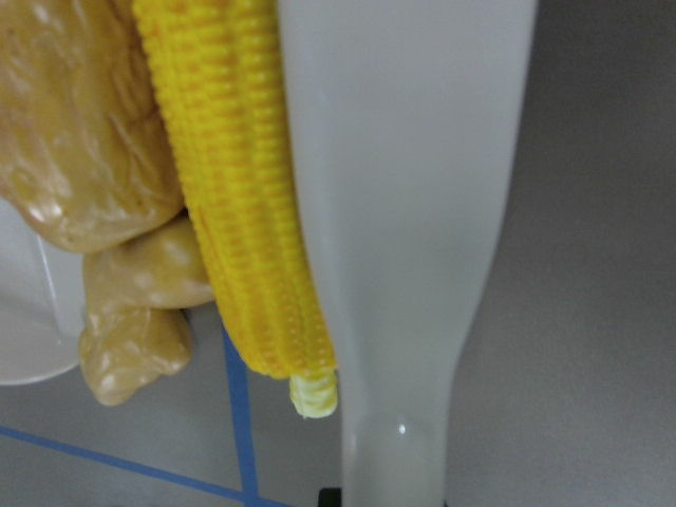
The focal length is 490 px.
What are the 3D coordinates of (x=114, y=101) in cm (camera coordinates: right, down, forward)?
(-5.7, -3.8, 12.3)

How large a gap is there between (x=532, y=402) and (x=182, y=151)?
162mm

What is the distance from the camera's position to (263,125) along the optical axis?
106mm

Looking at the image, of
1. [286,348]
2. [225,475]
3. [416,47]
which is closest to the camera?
[416,47]

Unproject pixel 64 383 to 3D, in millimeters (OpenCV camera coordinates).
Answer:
(-155, 75, 275)

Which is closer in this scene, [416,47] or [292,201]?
[416,47]

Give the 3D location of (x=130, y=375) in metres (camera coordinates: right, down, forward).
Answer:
(-0.088, 0.052, 0.206)

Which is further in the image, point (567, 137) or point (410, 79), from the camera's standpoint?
point (567, 137)

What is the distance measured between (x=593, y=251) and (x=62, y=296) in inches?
8.77

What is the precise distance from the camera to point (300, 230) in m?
0.12

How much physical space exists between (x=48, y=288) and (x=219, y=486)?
15.3 cm

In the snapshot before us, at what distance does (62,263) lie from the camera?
215 mm

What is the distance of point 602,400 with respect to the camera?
0.607ft

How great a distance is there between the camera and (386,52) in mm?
91

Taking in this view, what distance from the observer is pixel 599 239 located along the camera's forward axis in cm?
15.1

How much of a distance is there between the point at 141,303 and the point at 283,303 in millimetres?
81

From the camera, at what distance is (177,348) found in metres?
0.20

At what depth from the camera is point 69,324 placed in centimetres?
23.8

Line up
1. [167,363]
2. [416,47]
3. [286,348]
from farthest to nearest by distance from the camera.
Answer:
[167,363] → [286,348] → [416,47]

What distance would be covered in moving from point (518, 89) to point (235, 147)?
6.3 cm

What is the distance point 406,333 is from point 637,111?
0.09 m

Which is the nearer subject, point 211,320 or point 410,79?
point 410,79

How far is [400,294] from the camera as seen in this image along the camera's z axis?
0.11 metres
